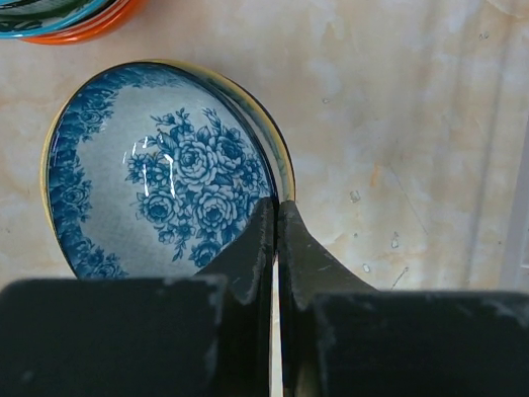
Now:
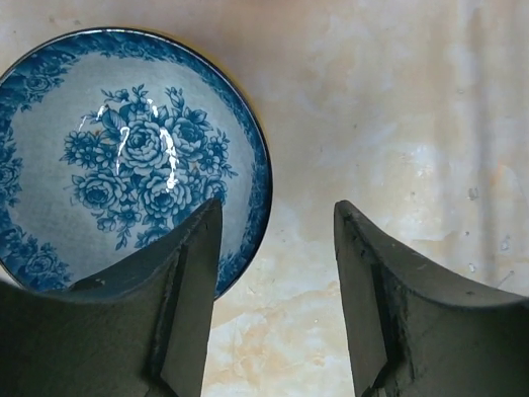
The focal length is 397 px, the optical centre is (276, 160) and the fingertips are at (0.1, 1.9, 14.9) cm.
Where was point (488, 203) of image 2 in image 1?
[370, 203]
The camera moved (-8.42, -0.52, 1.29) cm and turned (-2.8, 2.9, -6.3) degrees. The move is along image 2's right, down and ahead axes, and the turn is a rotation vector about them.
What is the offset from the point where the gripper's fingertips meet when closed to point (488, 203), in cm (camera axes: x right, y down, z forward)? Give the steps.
In image 1: (370, 203)
Lens distortion: small
Without the rotation = (370, 203) rotated by (2.8, -2.9, 6.3) degrees = (345, 192)
Disparity in x = 345 - 488 = -143 px
Pixels from centre = 345 - 276 = 69 px
Depth = (focal length × move right - pixels from centre × move ahead) / disparity = (397 × (-8.42) - 69 × 1.29) / (-143) = (-3342.74 - 89.01) / (-143) = -3431.75 / (-143) = 24.0 cm
Right of the camera = (x - centre x) × depth / focal length = (488 - 276) × 24.0 / 397 = 12.8 cm
Down from the camera = (y - centre y) × depth / focal length = (203 - 160) × 24.0 / 397 = 2.6 cm
From the fingertips = (right, down, depth) - fingertips = (12.8, 2.6, 24.0) - (0.1, 1.9, 14.9) = (12.7, 0.7, 9.1) cm
Would the fingertips close on that exact spot? no
